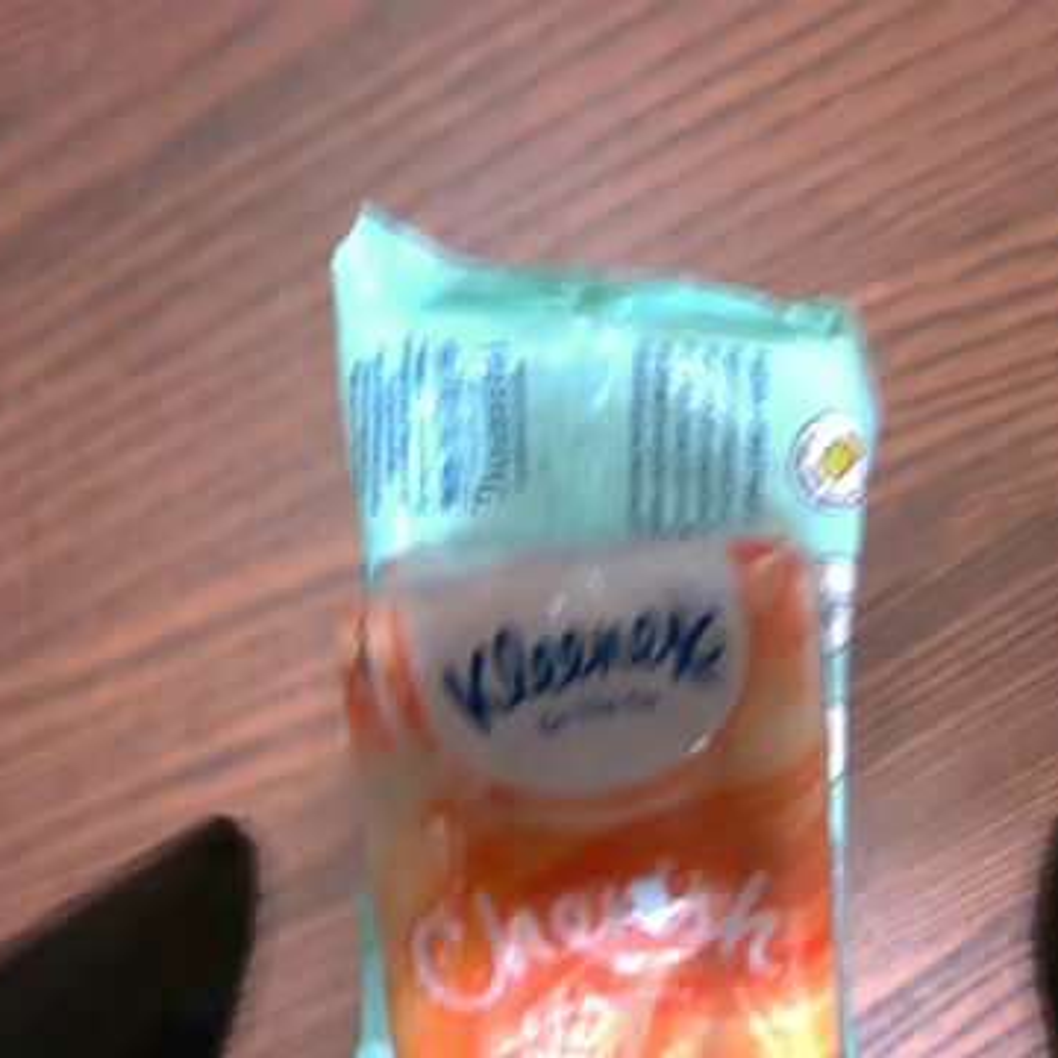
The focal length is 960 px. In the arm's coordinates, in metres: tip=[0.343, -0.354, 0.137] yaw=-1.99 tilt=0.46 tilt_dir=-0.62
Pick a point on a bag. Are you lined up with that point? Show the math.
Bag: pixel (609, 427)
Going straight down, the gripper lands at: (620, 844)
Offset right in the image ≈ -0.001 m
Offset up in the image ≈ 0.047 m
Image right, in the arm's axes = (cos(yaw), sin(yaw)) = (cos(-1.99), sin(-1.99)) = (-0.407, -0.913)
Image up, in the arm's axes = (-sin(yaw), cos(yaw)) = (0.913, -0.407)
Move = offset right * image right + offset up * image up = -0.001 * (-0.407, -0.913) + 0.047 * (0.913, -0.407) = (0.043, -0.018) m
New position = tip + move = (0.343, -0.354) + (0.043, -0.018) = (0.386, -0.372) m
Distance to move = sqrt(0.043^2 + (-0.018)^2) = 0.047 m
Lined up (within 0.02 m)? 0.047 >= 0.02, so no
